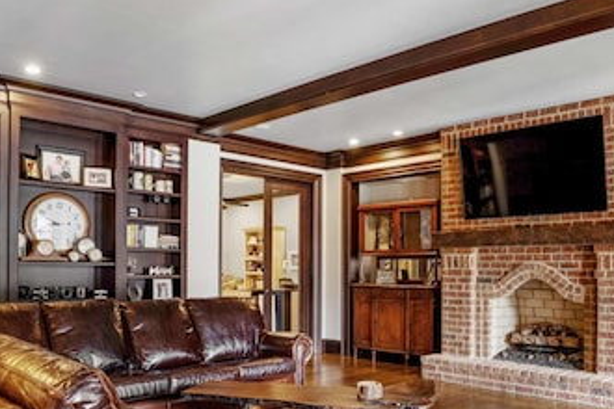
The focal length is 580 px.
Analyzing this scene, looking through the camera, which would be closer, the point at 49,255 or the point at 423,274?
the point at 49,255

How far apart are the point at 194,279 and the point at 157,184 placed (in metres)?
1.05

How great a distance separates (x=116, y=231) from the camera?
222 inches

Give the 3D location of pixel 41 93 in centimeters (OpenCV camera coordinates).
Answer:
(-228, -93, 532)

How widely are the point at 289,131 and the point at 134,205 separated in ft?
6.09

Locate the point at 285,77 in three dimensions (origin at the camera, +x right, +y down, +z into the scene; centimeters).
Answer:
(-16, -102, 482)

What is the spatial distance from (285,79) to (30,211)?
2604mm

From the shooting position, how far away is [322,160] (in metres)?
7.82

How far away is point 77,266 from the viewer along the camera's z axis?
222 inches

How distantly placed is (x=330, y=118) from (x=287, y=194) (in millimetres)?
2088

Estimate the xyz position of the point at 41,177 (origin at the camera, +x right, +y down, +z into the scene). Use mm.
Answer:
(-2355, -219, 5429)

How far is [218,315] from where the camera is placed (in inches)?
188

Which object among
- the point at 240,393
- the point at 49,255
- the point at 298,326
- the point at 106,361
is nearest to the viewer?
the point at 240,393

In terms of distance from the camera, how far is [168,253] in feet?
20.3

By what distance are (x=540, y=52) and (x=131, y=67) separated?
10.2 feet

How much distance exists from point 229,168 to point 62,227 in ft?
6.64

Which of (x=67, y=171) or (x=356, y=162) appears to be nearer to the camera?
(x=67, y=171)

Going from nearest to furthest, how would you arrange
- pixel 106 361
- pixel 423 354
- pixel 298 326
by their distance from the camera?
pixel 106 361, pixel 423 354, pixel 298 326

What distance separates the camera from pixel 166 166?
6128mm

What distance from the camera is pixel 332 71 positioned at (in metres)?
4.62

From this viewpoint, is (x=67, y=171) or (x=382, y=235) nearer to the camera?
(x=67, y=171)

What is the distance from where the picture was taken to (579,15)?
319 centimetres

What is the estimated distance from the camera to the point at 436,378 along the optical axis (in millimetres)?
5742
